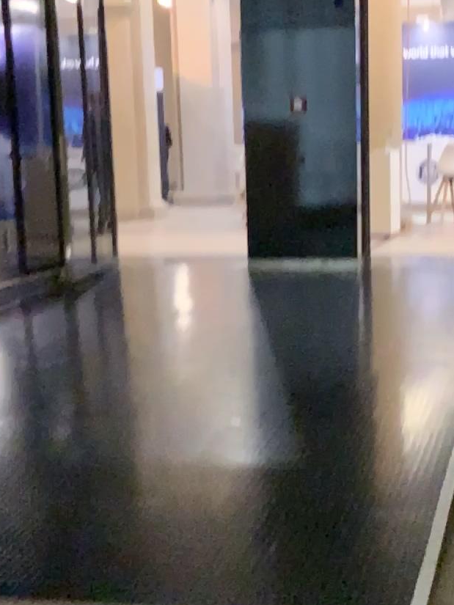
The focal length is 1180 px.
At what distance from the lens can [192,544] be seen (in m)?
4.14

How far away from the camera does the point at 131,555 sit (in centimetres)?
412

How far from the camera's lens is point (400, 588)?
3.67m

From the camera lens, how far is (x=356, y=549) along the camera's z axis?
3971mm
